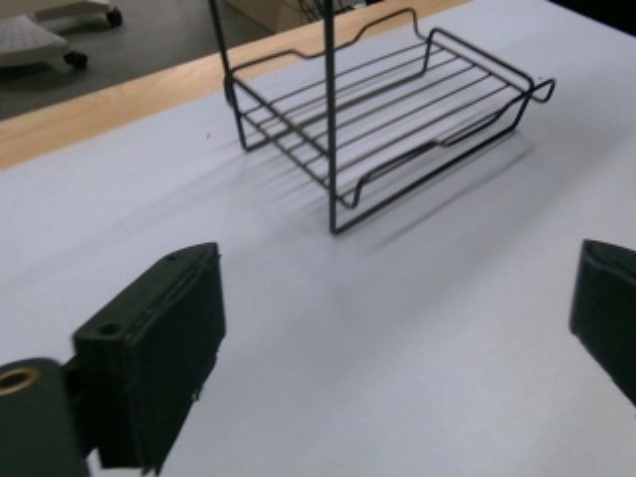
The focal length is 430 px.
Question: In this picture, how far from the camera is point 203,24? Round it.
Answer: 181cm.

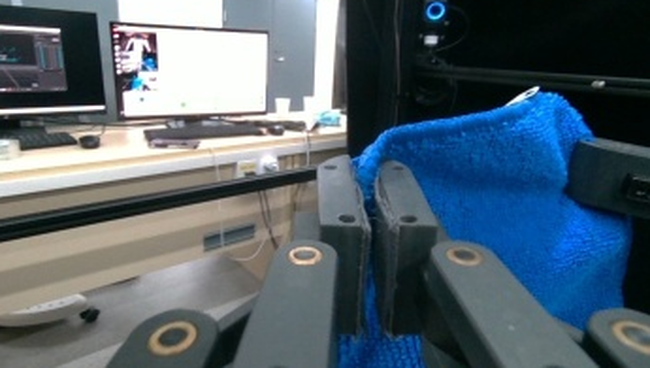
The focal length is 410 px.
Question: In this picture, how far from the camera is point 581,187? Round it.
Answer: 17cm.

